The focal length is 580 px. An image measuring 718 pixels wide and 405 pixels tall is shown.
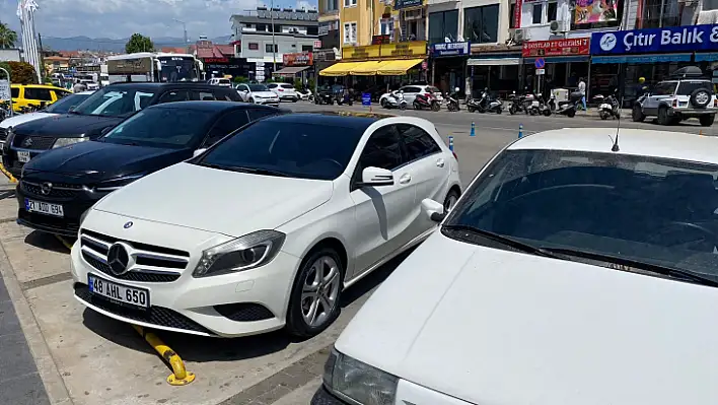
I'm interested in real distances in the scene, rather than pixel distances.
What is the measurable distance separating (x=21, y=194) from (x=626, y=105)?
31.7 meters

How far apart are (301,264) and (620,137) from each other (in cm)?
219

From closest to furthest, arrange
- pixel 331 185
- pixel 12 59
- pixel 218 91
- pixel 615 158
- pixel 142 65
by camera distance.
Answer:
pixel 615 158, pixel 331 185, pixel 218 91, pixel 142 65, pixel 12 59

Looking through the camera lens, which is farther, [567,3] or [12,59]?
[12,59]

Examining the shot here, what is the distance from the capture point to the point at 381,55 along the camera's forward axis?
153ft

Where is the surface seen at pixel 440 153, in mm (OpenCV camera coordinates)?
(882, -526, 6277)

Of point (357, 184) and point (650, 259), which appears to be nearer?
point (650, 259)

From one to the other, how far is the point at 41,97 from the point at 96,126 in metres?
13.4

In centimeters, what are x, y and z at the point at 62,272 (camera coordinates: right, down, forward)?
(-286, 68, 561)

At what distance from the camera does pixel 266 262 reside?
12.3 feet

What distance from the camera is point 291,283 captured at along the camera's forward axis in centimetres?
388

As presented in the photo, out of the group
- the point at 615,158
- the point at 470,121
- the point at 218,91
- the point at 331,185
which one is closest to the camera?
the point at 615,158

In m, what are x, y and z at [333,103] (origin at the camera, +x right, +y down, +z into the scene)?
(-1.85, -7.11, 41.56)

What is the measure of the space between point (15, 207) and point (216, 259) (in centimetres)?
617

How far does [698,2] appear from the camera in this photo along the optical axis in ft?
92.0

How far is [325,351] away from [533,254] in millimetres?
1878

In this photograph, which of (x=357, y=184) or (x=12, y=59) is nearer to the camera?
(x=357, y=184)

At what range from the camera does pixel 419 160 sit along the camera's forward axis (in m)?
5.78

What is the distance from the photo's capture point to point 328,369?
241cm

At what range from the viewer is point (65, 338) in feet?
13.9

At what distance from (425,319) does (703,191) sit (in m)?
1.74

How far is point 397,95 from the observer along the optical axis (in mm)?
34719

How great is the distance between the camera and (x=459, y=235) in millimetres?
3109
